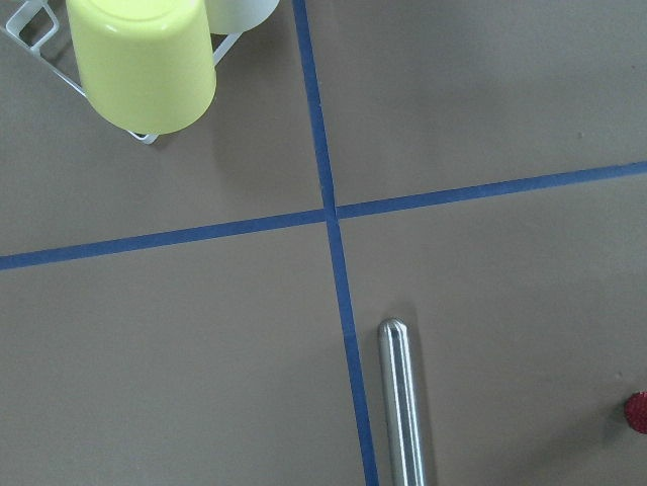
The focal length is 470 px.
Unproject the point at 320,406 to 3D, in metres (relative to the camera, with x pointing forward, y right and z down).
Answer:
(0.352, -0.002, 0.120)

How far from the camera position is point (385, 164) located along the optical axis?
0.359 m

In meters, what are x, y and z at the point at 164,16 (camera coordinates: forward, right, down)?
(0.212, -0.072, -0.103)

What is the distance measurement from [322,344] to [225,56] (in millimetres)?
229

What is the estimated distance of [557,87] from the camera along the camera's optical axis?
0.368 m

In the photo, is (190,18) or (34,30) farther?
(34,30)

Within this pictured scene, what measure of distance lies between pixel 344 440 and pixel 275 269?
5.43 inches

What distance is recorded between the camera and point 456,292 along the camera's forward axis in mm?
360

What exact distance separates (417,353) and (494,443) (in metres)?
0.091

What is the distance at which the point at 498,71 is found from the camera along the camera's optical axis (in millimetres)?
366

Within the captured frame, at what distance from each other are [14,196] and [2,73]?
3.62 inches

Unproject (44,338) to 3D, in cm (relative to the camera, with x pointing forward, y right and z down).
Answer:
(34.2, -20.3, 6.8)

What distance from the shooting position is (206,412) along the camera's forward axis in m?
0.347

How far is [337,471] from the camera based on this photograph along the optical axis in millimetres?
351

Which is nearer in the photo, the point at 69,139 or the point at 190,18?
the point at 190,18

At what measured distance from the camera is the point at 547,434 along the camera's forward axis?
0.361 metres

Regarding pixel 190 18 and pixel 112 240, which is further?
pixel 112 240

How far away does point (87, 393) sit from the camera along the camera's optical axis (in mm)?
342

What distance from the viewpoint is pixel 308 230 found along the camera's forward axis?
0.355 meters

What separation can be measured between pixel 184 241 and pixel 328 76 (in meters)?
0.165

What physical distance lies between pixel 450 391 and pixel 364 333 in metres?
0.079
